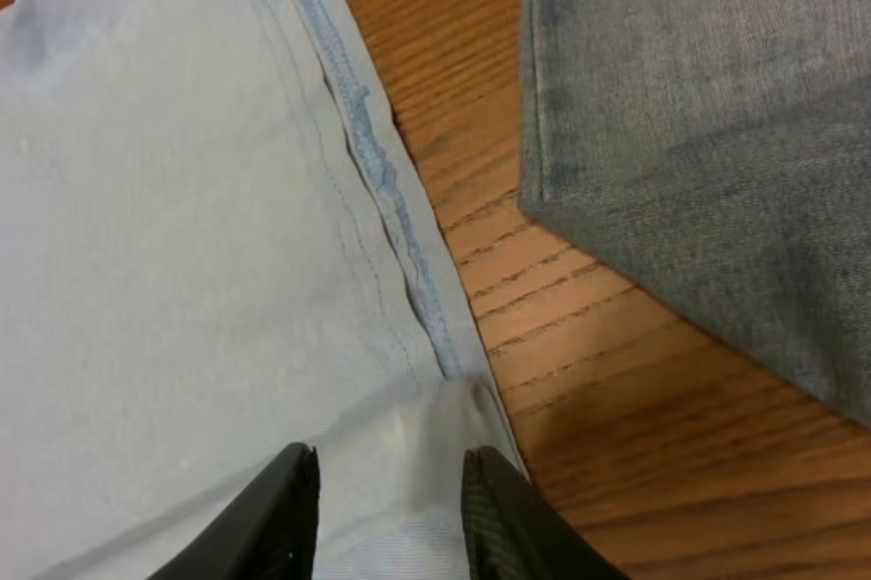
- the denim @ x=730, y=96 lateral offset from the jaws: right by 90 millimeters
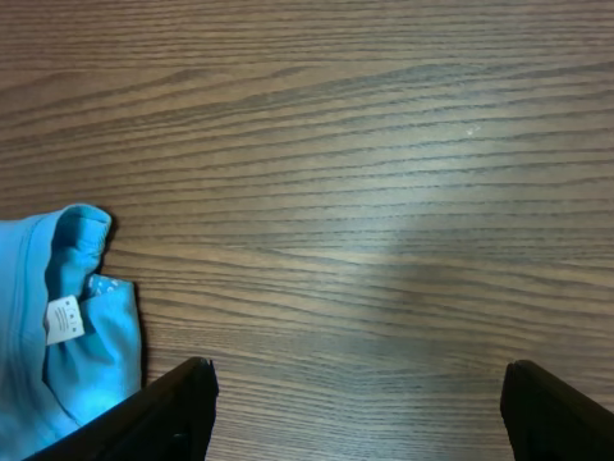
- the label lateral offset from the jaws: left by 195 millimeters
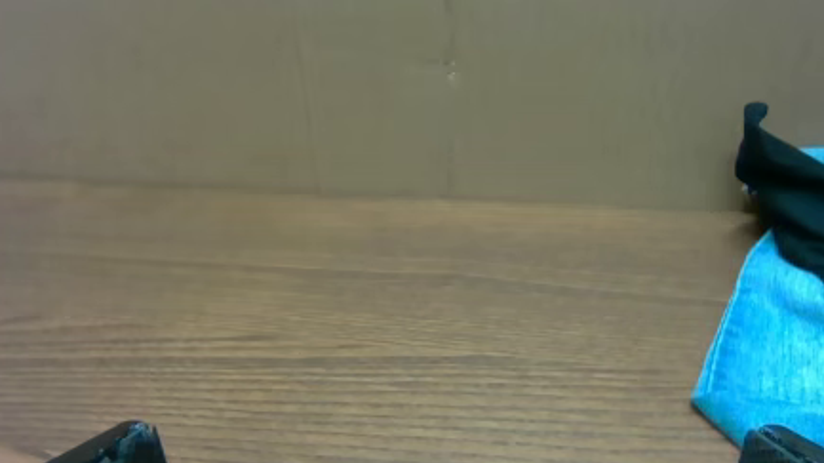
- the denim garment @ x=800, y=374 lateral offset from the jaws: right by 212 millimeters
